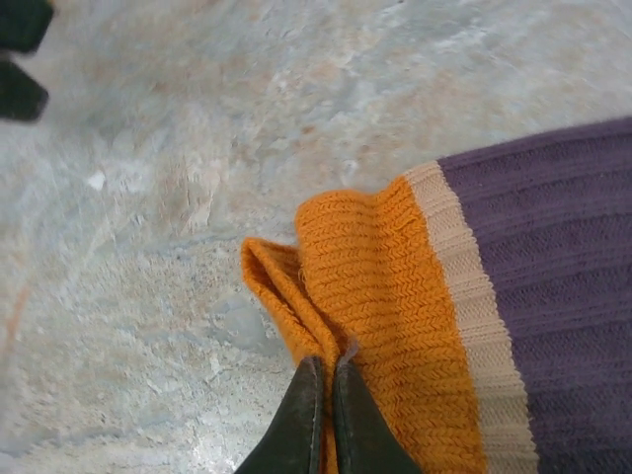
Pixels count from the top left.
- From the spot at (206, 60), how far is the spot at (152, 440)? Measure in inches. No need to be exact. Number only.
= 7
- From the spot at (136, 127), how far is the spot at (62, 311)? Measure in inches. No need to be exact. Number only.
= 4
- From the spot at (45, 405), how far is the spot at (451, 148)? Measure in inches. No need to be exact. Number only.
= 7
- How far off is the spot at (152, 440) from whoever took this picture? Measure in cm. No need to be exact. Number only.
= 12
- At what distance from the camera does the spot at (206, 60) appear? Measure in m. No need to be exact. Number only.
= 0.19
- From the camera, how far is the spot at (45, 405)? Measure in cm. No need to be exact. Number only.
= 14
